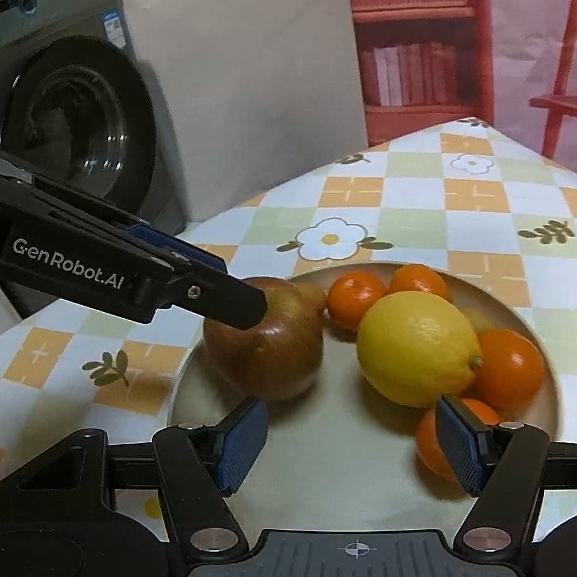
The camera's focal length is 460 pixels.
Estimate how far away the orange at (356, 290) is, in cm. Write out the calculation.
True span ~ 3.7 cm
Edge pixels: (332, 321), (371, 273)
Apparent span = sqrt((371 - 332)**2 + (321 - 273)**2) = 62 px
Distance from the camera = focal length * true span / apparent span = 460 * 3.7 / 62 = 27.5 cm
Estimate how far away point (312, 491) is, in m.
0.210
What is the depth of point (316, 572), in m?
0.052
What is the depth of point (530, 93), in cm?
65.9
